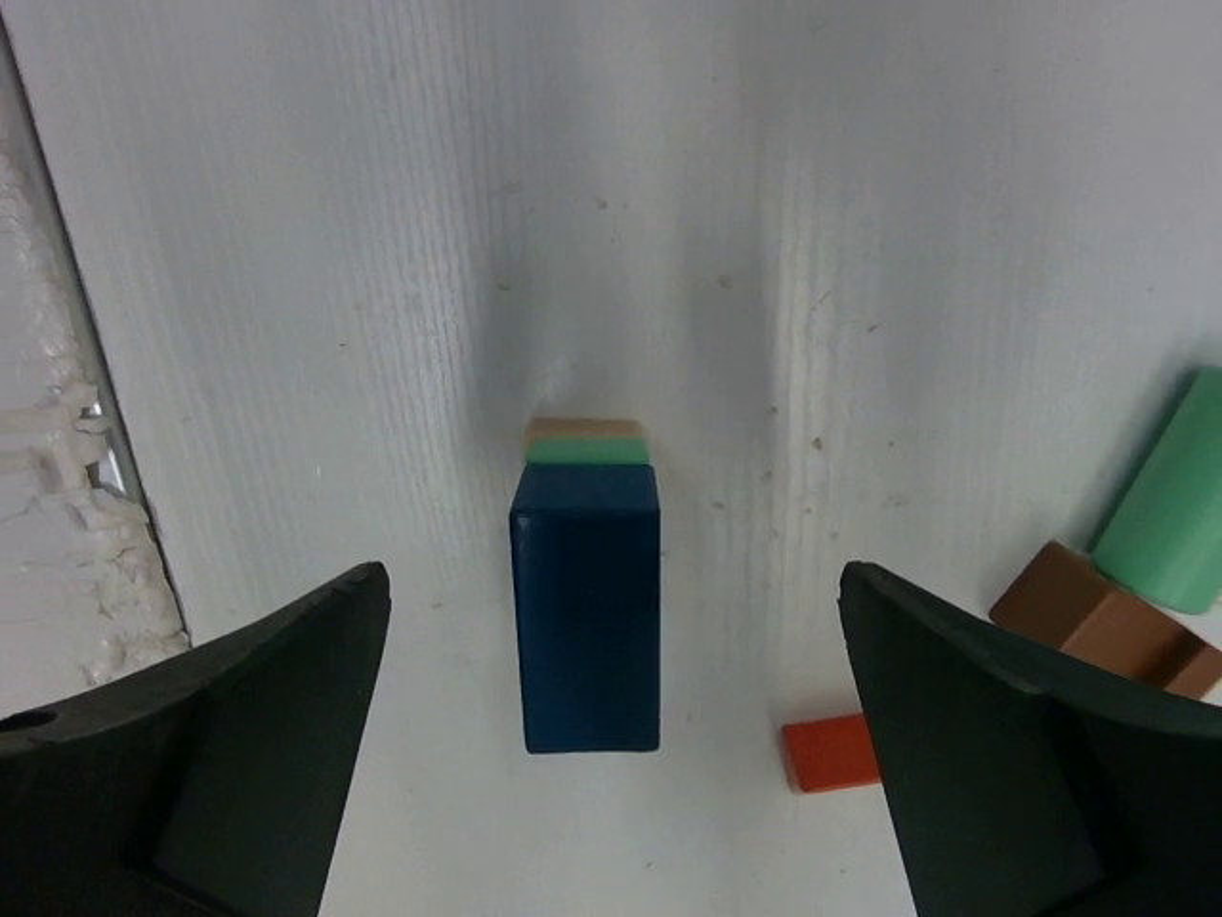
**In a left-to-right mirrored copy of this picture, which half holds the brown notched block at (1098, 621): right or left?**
Left

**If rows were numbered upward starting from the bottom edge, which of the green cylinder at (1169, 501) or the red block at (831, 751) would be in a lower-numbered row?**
The red block

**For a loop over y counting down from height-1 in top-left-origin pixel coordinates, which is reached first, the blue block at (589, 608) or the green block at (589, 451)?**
The blue block

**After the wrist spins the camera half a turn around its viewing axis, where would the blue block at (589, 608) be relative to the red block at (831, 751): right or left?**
Right

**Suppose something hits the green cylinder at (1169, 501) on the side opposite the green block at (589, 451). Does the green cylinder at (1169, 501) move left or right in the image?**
Left

